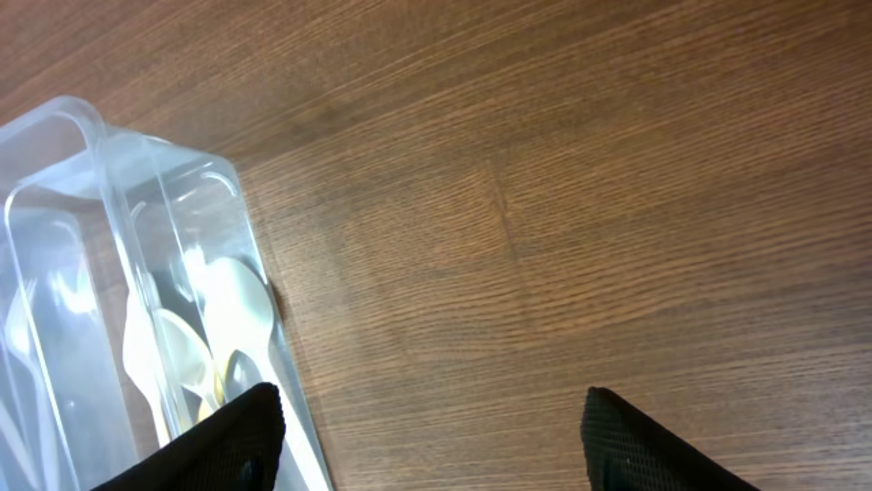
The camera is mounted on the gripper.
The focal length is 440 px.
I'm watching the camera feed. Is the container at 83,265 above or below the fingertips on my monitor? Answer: In the image, the container at 83,265 is above the fingertips.
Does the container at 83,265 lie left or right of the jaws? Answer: Relative to the end effector, the container at 83,265 falls on the left.
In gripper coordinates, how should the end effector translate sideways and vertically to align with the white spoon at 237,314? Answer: The in-plane displacement from the gripper axis to the white spoon at 237,314 amounts to 12.4 cm to the left and 8.5 cm down.
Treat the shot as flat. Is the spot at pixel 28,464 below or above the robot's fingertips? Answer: In the shot, the spot at pixel 28,464 is below the robot's fingertips.
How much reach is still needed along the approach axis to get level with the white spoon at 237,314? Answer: Depth-wise, along the approach, the white spoon at 237,314 lies in front of the fingers by 16.3 cm.
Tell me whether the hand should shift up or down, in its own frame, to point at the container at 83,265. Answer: In the gripper's own frame, the vertical direction toward the container at 83,265 is down.
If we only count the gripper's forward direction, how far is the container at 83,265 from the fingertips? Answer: Along the tool axis, the container at 83,265 sits beyond the tool tip by 22.2 cm.
